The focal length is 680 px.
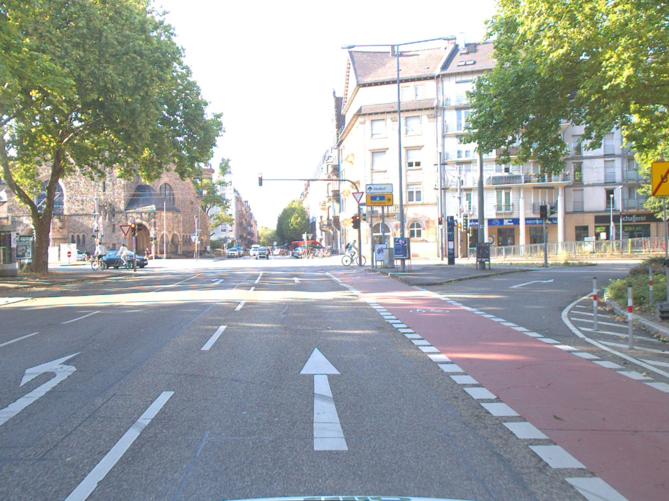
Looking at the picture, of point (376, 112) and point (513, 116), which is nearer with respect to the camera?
point (513, 116)

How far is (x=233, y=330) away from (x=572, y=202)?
2621 inches

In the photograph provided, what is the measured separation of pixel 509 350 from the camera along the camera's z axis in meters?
9.79

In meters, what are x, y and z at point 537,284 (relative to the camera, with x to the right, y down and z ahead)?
(6.93, 1.11, 23.14)

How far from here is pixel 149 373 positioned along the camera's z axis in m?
7.96

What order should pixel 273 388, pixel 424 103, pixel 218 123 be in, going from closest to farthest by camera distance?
1. pixel 273 388
2. pixel 218 123
3. pixel 424 103

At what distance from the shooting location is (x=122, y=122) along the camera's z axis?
1333 inches

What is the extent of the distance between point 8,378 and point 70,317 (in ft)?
25.9

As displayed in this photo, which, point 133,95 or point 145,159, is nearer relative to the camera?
point 133,95

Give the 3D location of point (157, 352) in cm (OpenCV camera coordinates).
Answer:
(-250, 137, 948)

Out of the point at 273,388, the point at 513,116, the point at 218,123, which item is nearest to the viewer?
the point at 273,388

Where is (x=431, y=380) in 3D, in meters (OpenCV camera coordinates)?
(1.10, 1.42, 7.72)

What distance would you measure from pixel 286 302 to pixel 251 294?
109 inches

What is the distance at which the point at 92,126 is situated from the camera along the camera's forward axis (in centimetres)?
3920

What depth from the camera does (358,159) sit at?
252 ft

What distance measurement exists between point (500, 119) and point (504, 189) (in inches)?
1741

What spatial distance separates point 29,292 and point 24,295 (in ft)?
6.39

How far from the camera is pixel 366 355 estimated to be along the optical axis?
30.1 feet

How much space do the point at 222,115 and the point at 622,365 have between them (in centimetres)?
3818

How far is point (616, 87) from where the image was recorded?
23.4 meters

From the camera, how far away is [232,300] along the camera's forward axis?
18.3 meters

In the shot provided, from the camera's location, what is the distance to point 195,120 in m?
41.1
